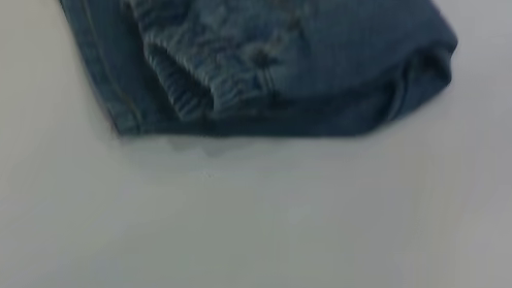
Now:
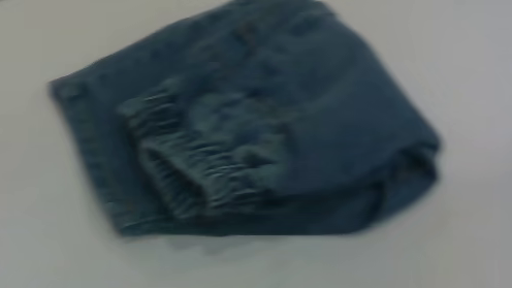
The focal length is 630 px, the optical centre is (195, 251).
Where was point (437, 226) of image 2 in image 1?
[444, 131]
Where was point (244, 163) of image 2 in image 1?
[252, 63]
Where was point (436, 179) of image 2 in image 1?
[449, 80]
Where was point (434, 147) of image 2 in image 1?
[450, 47]
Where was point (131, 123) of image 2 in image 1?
[135, 12]
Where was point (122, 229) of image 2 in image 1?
[121, 130]
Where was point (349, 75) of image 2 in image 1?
out of view
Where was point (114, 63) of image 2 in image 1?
out of view
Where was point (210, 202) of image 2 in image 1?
[215, 105]
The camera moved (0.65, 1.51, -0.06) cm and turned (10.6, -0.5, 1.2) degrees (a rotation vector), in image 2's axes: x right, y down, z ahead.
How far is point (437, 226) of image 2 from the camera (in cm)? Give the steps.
Same point in image 1: (444, 131)
Lens distortion: small
Corrected for the turn = (444, 131) rotated by (-10.6, 0.5, -1.2) degrees = (444, 244)
Shift in y = 244 - 226 = 18 px
Pixels from centre = 244 - 251 = -7 px
Depth = (focal length · move down - pixels from centre · move ahead) / shift = (630 · 1.51 - (-7) · (-0.06)) / 18 = (951.3 - 0.42) / 18 = 950.88 / 18 = 52.8 cm
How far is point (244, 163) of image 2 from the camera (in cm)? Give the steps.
Same point in image 1: (252, 63)
Lens distortion: small
Corrected for the turn = (252, 63) rotated by (-10.6, 0.5, -1.2) degrees = (253, 183)
Shift in y = 183 - 163 = 20 px
Pixels from centre = 183 - 251 = -68 px
Depth = (focal length · move down - pixels from centre · move ahead) / shift = (630 · 1.51 - (-68) · (-0.06)) / 20 = (951.3 - 4.08) / 20 = 947.22 / 20 = 47.4 cm
